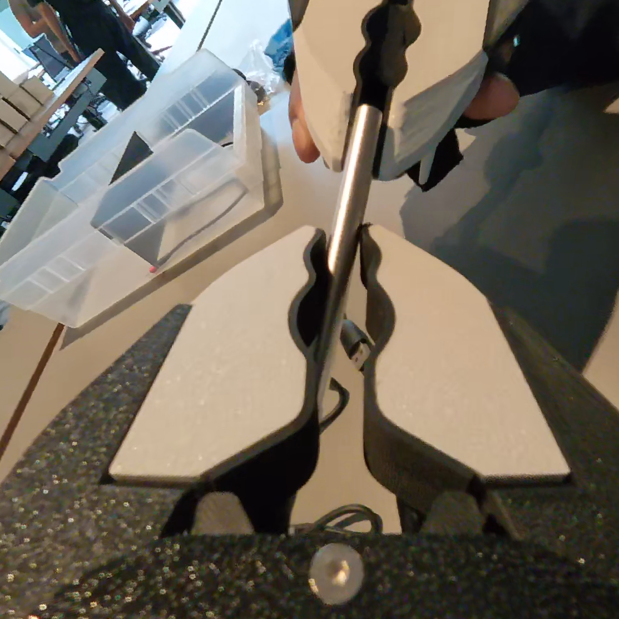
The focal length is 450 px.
Tell me the distance from the camera to the slim silver usb hub near column 352, row 176. (Unit: inches) Number only.
4.7
between the dark usb plug near column 355, row 343 and the spot at pixel column 252, row 36 which is further from camera
spot at pixel column 252, row 36
Which of the spot at pixel column 361, row 528 or the spot at pixel column 197, row 126 is the shorter distance from the camera?
spot at pixel column 361, row 528
